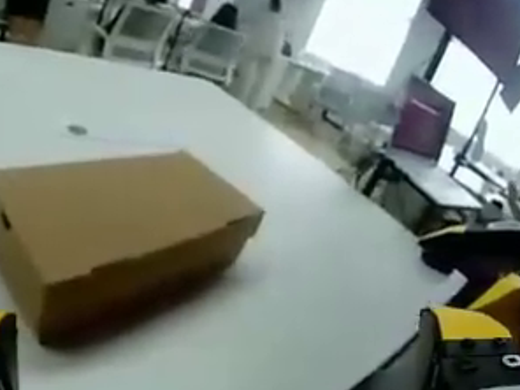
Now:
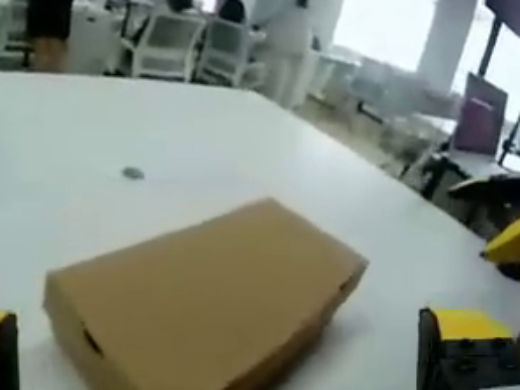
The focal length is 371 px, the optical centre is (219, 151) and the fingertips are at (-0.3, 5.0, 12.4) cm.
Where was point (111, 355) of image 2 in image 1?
[17, 229]
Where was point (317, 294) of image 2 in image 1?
[206, 223]
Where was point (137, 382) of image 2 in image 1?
[33, 250]
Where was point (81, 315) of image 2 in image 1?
[2, 201]
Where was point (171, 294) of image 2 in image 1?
[77, 198]
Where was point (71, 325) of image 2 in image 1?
out of view
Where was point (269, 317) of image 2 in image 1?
[155, 228]
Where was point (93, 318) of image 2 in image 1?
[11, 204]
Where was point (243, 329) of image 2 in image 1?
[132, 230]
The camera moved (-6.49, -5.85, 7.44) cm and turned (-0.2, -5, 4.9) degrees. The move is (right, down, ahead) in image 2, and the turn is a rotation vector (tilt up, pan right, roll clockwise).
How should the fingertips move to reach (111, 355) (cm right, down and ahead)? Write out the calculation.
In image 1: (17, 229)
Lens distortion: too large to triangulate
Estimated depth ~ 21.2 cm
Right of the camera ~ -7.2 cm
Down from the camera ~ 13.6 cm
Offset = (right, down, depth) - fingertips = (-7.2, 13.6, 21.2) - (-0.3, 5.0, 12.4) = (-6.9, 8.6, 8.8) cm
If I closed now, would that point be between the fingertips? no
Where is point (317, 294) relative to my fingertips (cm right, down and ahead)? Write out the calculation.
In image 1: (206, 223)
Lens distortion: too large to triangulate
Estimated depth ~ 32.3 cm
Right of the camera ~ 9.2 cm
Down from the camera ~ 13.5 cm
Offset = (right, down, depth) - fingertips = (9.2, 13.5, 32.3) - (-0.3, 5.0, 12.4) = (9.5, 8.5, 19.9) cm
If I closed now, would that point be between the fingertips? no
